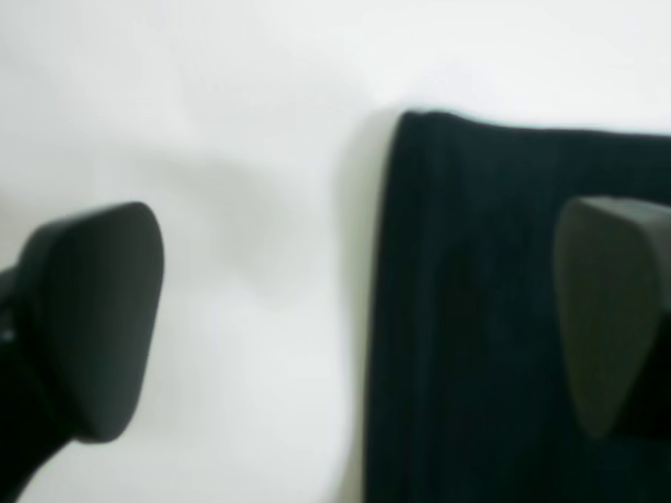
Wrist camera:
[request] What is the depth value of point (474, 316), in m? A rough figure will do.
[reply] 0.18
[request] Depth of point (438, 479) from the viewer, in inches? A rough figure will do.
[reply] 7
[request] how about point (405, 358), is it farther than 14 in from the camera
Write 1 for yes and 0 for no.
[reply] 0
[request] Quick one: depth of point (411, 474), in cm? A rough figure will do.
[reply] 17
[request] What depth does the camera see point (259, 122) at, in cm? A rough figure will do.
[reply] 20
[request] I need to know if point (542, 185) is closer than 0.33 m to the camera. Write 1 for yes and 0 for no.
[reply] 1
